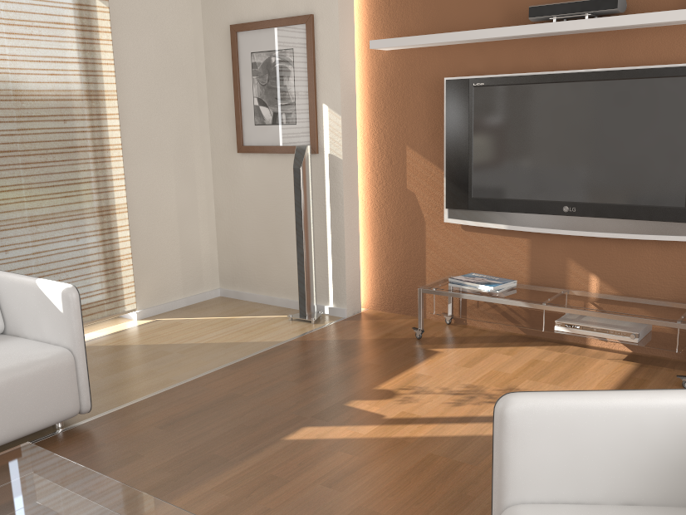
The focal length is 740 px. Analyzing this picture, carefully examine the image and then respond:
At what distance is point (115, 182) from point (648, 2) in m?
3.34

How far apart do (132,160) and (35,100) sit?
2.56 ft

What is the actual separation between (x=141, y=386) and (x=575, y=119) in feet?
8.97

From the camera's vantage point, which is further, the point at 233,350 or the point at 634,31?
the point at 233,350

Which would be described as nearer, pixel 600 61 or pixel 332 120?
pixel 600 61

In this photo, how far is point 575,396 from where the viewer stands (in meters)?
1.85

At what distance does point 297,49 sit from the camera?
4881mm

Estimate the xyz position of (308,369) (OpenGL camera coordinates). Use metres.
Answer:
(-0.19, -0.61, -4.03)

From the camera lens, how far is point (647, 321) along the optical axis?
3.65 metres

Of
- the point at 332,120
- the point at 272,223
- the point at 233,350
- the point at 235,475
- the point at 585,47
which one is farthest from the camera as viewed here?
the point at 272,223

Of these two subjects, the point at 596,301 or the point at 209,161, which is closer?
the point at 596,301

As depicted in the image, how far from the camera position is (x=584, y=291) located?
4162 mm

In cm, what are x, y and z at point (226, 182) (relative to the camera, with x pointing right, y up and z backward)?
(-87, 56, -550)

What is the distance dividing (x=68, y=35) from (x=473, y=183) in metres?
2.62

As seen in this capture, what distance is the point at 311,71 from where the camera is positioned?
4827 millimetres

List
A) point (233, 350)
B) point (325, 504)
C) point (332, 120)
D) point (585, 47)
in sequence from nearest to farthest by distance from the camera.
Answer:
point (325, 504) < point (585, 47) < point (233, 350) < point (332, 120)

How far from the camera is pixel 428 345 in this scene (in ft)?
14.3

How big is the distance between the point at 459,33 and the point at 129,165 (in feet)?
7.60

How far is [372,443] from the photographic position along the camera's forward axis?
10.2 ft

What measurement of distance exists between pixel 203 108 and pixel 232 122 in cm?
27

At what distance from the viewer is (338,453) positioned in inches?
119

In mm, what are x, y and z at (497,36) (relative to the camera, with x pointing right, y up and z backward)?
(858, 1221, -4117)

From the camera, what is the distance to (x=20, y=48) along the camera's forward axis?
14.0ft
